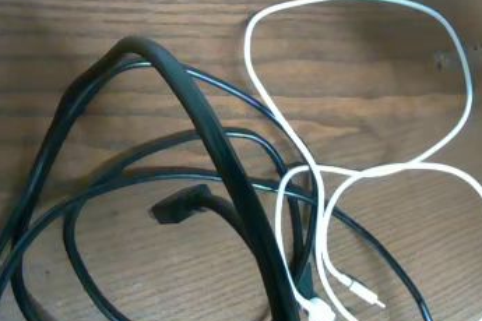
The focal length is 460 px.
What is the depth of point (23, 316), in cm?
18.8
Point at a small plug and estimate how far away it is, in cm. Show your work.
Position in the image: (175, 208)
Edge pixels: (156, 218), (209, 191)
Apparent span = sqrt((209 - 156)^2 + (218 - 191)^2) = 59 px
True span ≈ 3.1 cm
Depth = focal length * true span / apparent span = 460 * 3.1 / 59 = 24.2 cm
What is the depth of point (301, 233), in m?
0.26
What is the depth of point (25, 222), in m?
0.19
